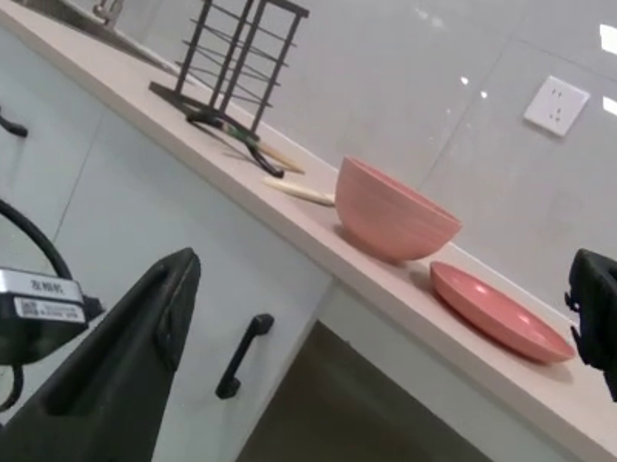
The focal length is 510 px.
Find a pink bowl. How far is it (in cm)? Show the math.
Pixel: (398, 225)
Opposite edges: (336, 190), (438, 249)
Apparent size = sqrt((438 - 336)^2 + (249 - 190)^2) = 118 px
Real size ≈ 12.0 cm
Distance from the camera = focal length * real size / apparent size = 510 * 12.0 / 118 = 51.9 cm
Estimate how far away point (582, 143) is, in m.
0.90
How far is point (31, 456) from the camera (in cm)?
6.6
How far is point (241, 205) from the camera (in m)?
0.52
